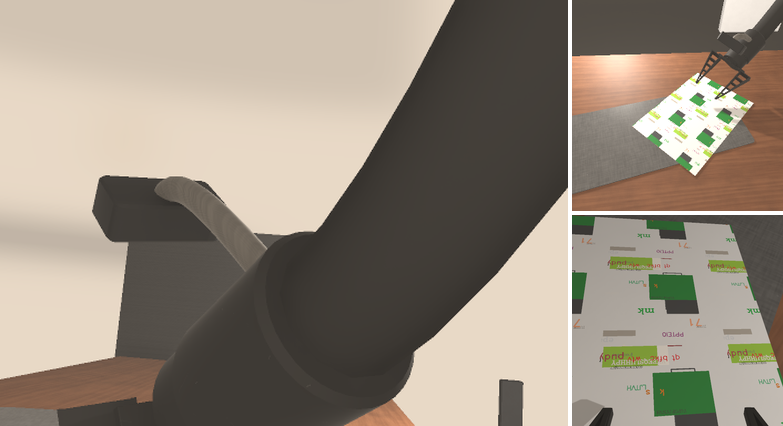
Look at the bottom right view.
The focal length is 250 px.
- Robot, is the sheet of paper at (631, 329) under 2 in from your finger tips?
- No.
